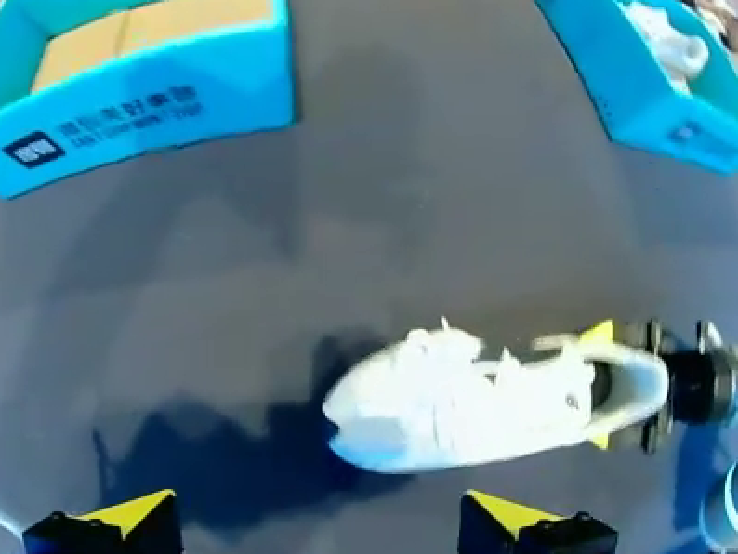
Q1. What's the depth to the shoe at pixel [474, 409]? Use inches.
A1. 10.3

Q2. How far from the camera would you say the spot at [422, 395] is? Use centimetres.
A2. 26.3

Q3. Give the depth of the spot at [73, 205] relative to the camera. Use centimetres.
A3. 33.2

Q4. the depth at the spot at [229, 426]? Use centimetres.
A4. 30.8

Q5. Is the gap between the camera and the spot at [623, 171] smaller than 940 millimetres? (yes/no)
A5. Yes

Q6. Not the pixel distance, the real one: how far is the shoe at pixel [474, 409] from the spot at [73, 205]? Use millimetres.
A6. 434

